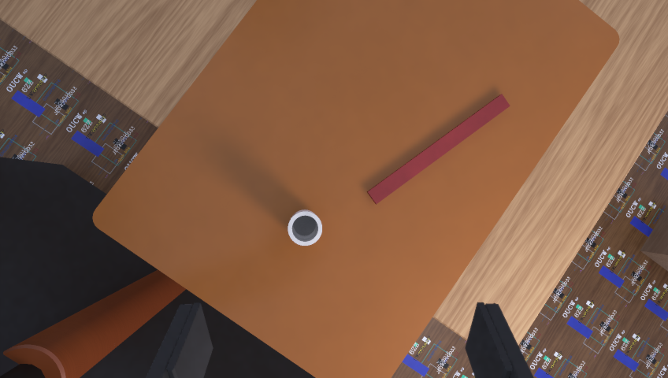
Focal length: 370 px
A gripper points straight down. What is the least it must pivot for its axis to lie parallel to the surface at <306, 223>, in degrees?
~90°
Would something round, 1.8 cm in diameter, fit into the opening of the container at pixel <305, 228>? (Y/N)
Y
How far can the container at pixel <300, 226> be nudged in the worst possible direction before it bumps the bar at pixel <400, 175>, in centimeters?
~7.4 cm
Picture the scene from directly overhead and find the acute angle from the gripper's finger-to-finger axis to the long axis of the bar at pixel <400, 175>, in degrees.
~35°
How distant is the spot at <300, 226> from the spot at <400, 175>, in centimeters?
~14.9 cm
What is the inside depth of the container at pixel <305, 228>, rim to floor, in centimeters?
~5.8 cm
